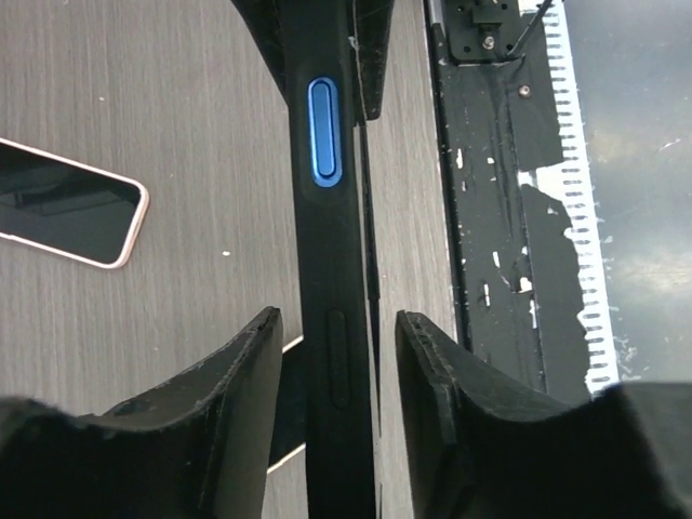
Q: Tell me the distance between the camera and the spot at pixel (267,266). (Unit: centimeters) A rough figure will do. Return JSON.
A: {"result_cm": 40}
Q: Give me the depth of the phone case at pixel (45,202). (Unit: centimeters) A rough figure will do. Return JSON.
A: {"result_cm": 38}
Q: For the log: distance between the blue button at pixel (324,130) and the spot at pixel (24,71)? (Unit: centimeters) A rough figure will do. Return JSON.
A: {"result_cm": 45}
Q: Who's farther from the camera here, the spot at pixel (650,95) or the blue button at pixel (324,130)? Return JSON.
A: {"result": "spot at pixel (650,95)"}
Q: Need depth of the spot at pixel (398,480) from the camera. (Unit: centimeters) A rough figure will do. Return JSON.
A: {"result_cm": 7}
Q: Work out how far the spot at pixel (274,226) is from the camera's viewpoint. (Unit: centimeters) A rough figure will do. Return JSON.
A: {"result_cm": 40}
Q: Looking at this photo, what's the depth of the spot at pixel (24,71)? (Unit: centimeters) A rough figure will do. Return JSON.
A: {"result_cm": 40}
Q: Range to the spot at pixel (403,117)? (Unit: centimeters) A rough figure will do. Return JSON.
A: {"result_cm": 42}
